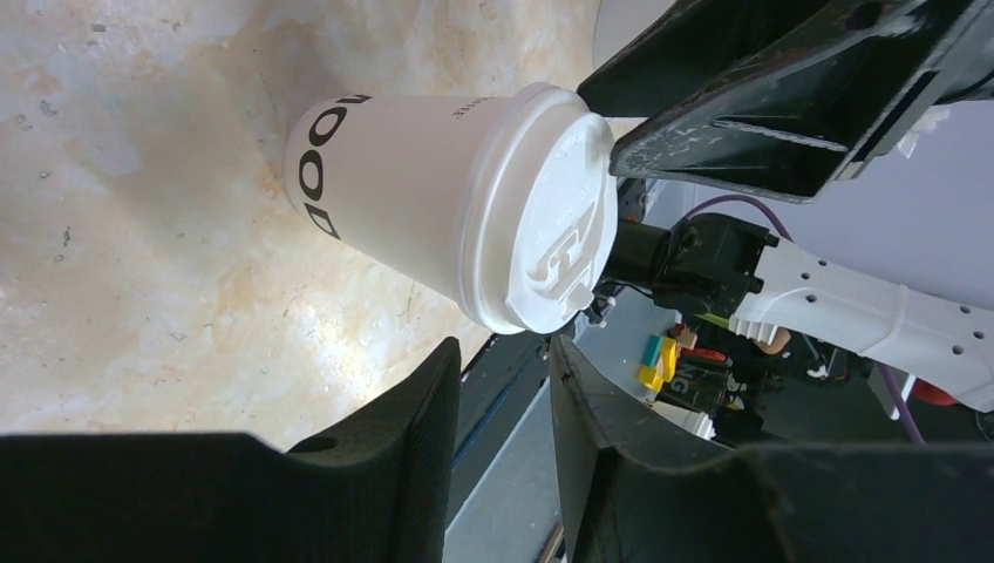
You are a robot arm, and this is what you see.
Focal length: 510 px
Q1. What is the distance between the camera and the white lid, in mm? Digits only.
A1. 160

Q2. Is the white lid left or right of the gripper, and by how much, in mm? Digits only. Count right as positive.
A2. 11

